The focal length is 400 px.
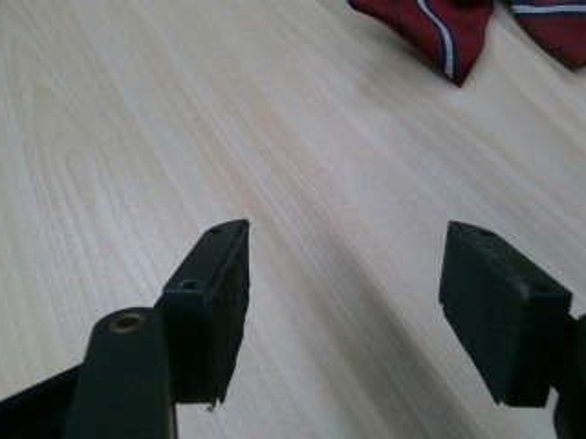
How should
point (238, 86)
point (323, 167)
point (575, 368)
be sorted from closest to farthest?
1. point (575, 368)
2. point (323, 167)
3. point (238, 86)

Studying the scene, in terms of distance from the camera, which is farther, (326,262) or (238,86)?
(238,86)

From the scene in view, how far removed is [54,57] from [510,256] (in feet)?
0.815

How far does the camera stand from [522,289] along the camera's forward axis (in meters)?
0.066

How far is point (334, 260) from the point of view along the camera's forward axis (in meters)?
0.155

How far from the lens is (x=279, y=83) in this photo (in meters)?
0.190

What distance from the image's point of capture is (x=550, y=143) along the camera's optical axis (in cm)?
15.5

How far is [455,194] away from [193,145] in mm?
117

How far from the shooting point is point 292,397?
13.9 centimetres

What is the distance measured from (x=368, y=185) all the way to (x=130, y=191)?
0.350ft

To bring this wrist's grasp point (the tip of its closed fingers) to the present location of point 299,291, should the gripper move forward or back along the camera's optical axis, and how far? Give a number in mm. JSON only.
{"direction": "forward", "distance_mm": 41}

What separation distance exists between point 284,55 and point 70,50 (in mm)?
123

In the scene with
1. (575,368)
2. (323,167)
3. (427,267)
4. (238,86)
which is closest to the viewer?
(575,368)

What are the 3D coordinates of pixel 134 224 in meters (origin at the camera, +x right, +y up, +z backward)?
(-0.069, -0.002, -0.176)

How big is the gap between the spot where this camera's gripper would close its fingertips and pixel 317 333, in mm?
49

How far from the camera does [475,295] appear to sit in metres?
0.082

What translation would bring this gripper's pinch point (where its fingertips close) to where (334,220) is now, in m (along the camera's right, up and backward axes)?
(0.004, 0.006, -0.049)

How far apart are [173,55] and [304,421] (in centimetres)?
18.3

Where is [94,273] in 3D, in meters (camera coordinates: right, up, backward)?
(-0.084, -0.023, -0.171)

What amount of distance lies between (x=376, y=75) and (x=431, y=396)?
0.135 metres

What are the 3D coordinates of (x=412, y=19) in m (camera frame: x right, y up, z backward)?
(0.049, 0.082, -0.160)

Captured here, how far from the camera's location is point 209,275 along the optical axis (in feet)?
0.249

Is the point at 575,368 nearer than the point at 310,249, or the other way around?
the point at 575,368

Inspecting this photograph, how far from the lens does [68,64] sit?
8.63 inches

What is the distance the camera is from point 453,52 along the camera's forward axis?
0.163m

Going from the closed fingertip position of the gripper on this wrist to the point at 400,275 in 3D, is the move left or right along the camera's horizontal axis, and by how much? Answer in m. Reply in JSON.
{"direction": "right", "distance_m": 0.027}

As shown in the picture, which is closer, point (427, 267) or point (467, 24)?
point (427, 267)
